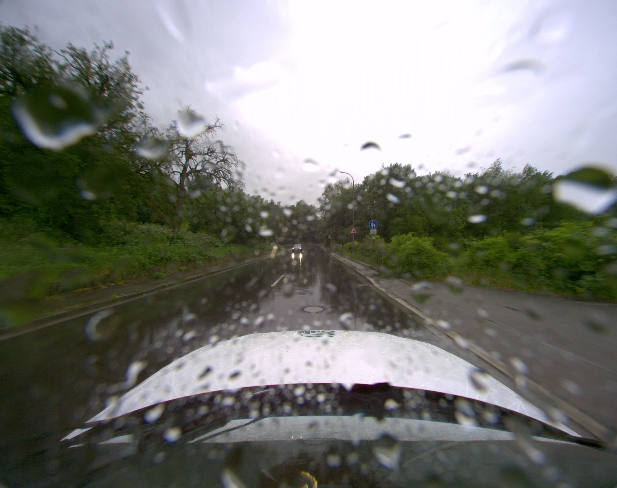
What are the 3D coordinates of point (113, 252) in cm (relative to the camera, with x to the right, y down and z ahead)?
(-743, 37, 859)

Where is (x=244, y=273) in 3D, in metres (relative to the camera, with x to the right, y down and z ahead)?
(-6.79, 3.00, 23.01)

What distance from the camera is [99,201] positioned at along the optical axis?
1144 centimetres

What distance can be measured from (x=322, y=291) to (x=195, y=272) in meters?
8.22

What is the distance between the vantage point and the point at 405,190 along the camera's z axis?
117ft

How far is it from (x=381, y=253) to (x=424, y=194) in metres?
21.4

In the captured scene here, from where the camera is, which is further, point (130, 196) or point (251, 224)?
point (251, 224)

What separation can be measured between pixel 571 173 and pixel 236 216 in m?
53.3

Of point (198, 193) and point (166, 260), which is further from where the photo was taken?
point (198, 193)

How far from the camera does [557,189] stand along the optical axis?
36333 mm

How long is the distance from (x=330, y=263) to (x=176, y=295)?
43.1 metres

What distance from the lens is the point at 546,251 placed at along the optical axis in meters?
7.79

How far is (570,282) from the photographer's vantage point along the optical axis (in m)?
7.08

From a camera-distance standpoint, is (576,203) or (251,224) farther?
(576,203)

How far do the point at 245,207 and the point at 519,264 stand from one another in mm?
22897

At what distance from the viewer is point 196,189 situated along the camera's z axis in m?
17.2

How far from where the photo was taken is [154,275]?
9.88m

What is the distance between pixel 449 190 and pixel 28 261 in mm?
39317

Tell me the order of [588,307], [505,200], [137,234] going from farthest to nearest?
[505,200] > [137,234] > [588,307]

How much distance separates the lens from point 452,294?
6151mm

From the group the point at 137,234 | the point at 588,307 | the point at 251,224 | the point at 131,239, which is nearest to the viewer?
the point at 588,307

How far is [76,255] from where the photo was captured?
7559mm

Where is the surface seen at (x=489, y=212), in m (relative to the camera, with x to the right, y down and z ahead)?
(26.07, -4.41, 34.11)
